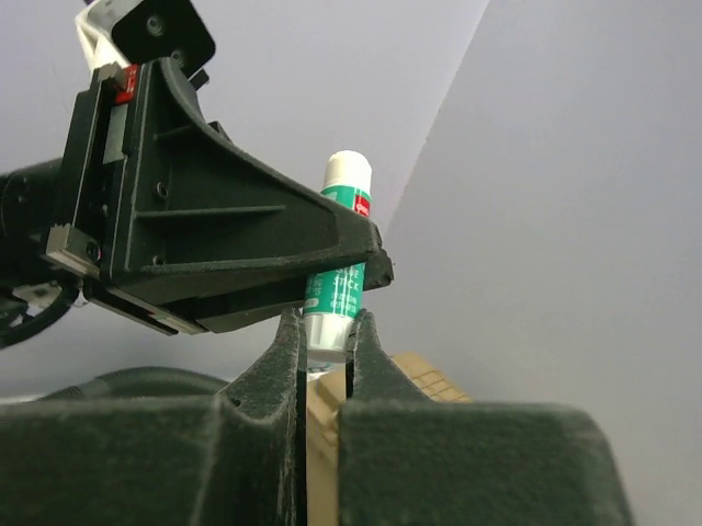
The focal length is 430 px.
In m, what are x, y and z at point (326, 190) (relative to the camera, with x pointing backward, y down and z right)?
(-0.154, -0.027, -0.010)

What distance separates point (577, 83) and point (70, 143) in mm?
658

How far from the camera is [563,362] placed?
0.60 metres

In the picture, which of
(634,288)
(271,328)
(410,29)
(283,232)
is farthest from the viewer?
(271,328)

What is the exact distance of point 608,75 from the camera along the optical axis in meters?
0.58

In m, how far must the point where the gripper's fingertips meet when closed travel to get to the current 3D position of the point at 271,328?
0.69

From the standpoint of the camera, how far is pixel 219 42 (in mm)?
519

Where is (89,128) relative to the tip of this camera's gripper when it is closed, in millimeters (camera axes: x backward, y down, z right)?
(-3, -69, -89)

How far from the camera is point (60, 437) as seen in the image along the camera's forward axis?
1.27 inches

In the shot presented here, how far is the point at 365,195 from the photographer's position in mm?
153

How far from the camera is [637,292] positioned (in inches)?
21.32

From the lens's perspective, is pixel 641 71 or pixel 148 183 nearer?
pixel 148 183

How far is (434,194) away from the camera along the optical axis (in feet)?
2.58

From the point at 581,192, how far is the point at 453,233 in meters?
0.22

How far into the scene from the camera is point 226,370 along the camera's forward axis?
31.69 inches

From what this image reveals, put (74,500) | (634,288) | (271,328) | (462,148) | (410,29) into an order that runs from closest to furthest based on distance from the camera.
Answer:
(74,500), (634,288), (410,29), (462,148), (271,328)

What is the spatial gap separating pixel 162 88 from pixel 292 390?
14.1cm

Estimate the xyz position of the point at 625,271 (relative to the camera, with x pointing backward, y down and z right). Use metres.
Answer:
(-0.553, 0.007, 0.352)

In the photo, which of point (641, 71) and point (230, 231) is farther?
point (641, 71)

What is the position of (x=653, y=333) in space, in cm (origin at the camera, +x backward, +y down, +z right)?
(-52.7, 8.4, 37.0)

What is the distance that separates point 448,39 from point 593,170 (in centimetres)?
31.8

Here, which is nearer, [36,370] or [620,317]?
[620,317]

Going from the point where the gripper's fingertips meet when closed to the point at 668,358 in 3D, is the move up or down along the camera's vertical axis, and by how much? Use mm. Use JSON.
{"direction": "down", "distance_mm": 92}

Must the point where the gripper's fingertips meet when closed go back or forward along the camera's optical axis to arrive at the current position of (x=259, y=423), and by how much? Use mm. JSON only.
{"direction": "back", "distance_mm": 98}

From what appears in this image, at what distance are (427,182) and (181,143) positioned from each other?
680 mm

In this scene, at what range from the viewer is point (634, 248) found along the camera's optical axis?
547 millimetres

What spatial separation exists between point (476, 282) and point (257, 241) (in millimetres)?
618
